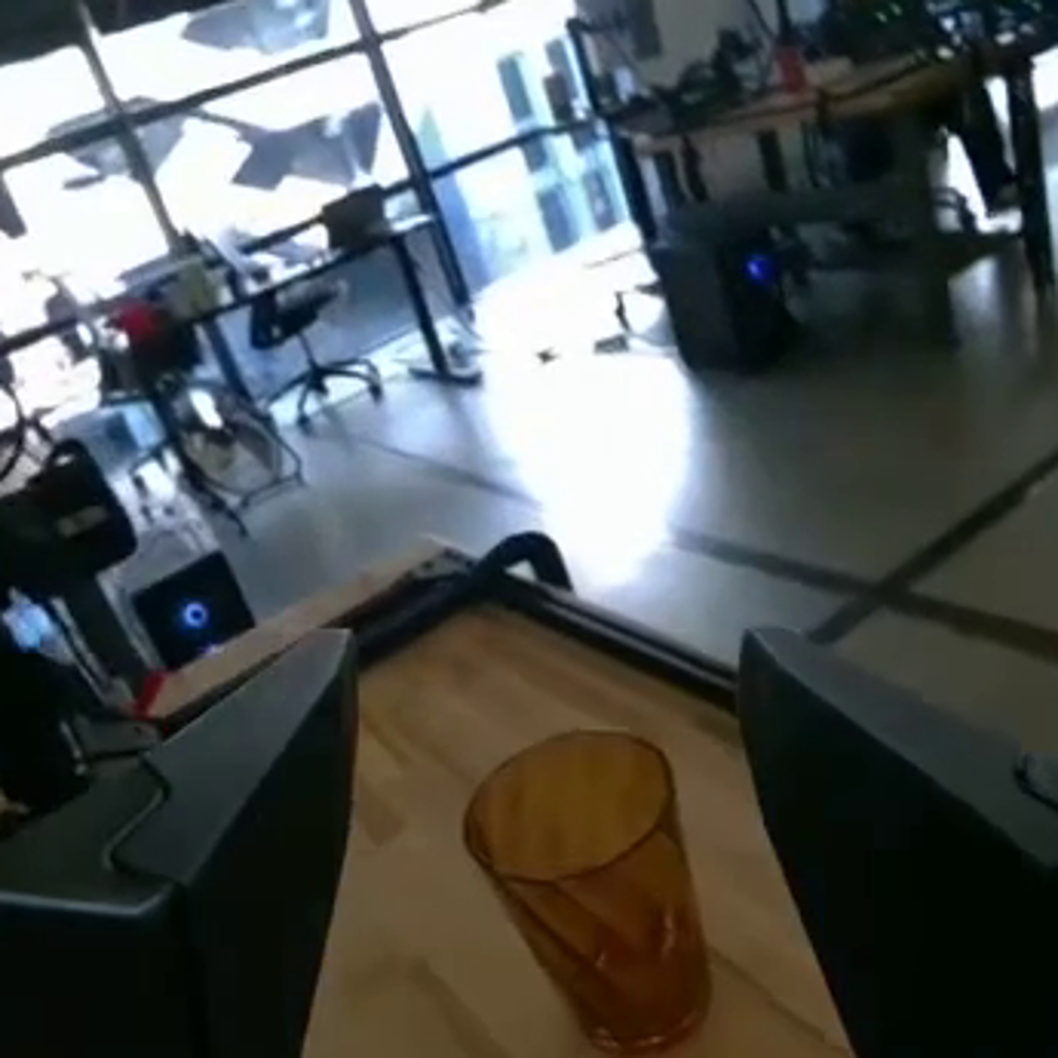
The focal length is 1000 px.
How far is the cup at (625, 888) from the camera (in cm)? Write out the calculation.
Actual size ≈ 7.4 cm
Edges: (506, 912), (690, 876)
Size in pixels = √((690 − 506)² + (912 − 876)²) = 187 px
Depth = focal length × actual size / size in pixels = 1000 × 7.4 / 187 = 39.6 cm
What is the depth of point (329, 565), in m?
3.274
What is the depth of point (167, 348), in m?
4.166
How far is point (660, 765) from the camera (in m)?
0.410
